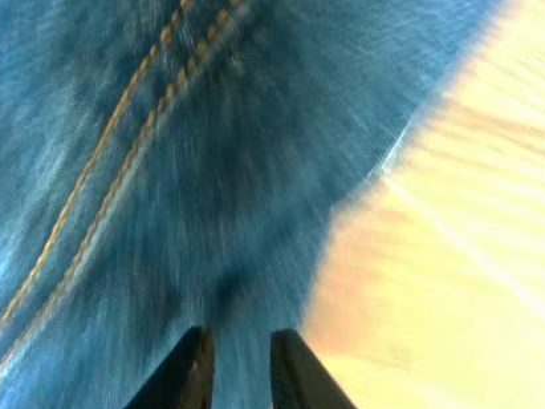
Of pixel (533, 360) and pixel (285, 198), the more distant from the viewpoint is pixel (533, 360).
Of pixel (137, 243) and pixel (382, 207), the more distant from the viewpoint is pixel (382, 207).
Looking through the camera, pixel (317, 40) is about 5.5 inches away.
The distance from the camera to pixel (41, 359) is 5.7 inches.
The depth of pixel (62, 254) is 5.5 inches.
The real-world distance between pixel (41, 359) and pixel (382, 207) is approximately 5.3 inches.
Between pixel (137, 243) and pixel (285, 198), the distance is 2.1 inches.
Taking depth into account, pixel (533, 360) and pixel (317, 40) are 6.6 inches apart.
